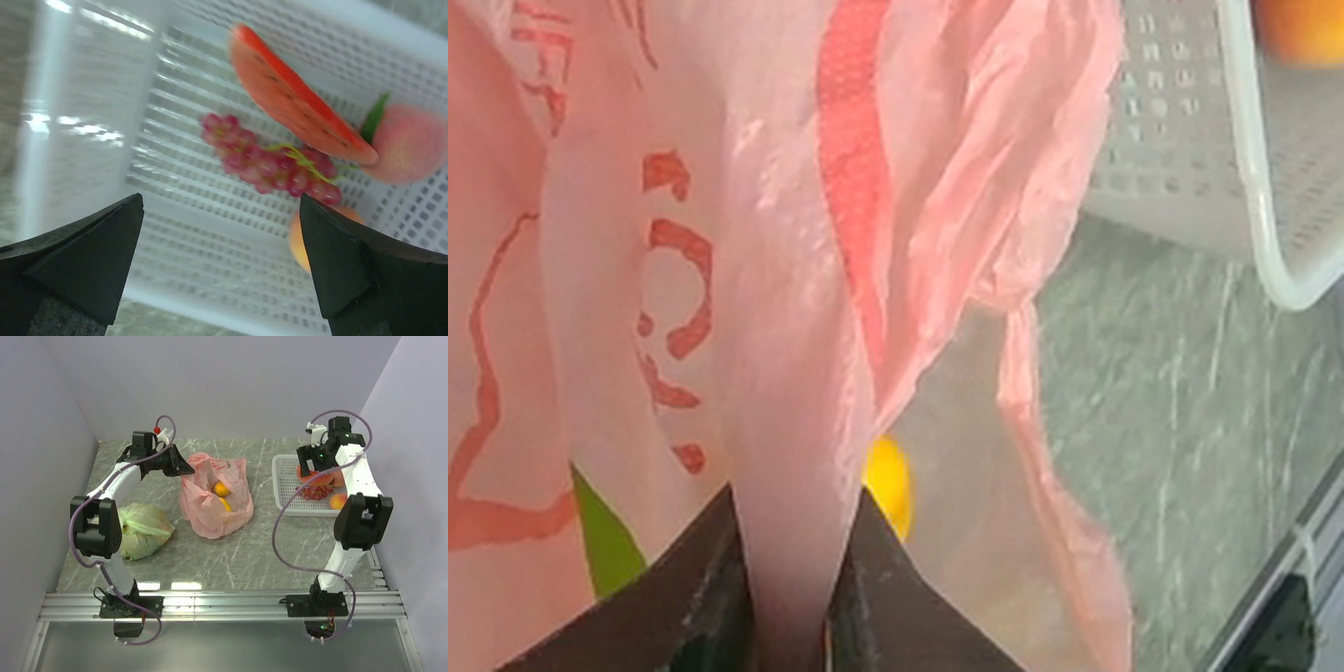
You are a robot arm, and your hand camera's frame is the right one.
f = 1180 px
<question>How far away from the viewer does the point at (671, 601) sit?
(1) 0.4 inches
(2) 0.9 inches
(3) 3.9 inches
(4) 1.8 inches</question>
<answer>3</answer>
<question>Estimate the distance from the camera to the point at (641, 613).
(1) 8.1 inches
(2) 3.8 inches
(3) 1.8 inches</question>
<answer>2</answer>
<question>How long would a straight line from the point at (1240, 115) to the point at (671, 601) be?
(1) 13.8 inches
(2) 7.3 inches
(3) 25.9 inches
(4) 48.7 inches</question>
<answer>1</answer>
<question>Calculate the distance from the point at (641, 613) to the point at (1220, 307).
(1) 11.2 inches
(2) 23.0 inches</question>
<answer>2</answer>
<question>Measure how much further back the point at (1240, 294) is relative to the point at (1240, 115).
(1) 4.8 inches
(2) 2.2 inches
(3) 10.2 inches
(4) 21.8 inches</question>
<answer>3</answer>
<question>How far does the point at (1220, 307) lie from the point of view of this shot?
(1) 14.1 inches
(2) 25.4 inches
(3) 82.3 inches
(4) 45.7 inches</question>
<answer>2</answer>
<question>How do the point at (489, 148) and the point at (1189, 371) compare, which is closer to the camera?
(1) the point at (1189, 371)
(2) the point at (489, 148)</question>
<answer>2</answer>
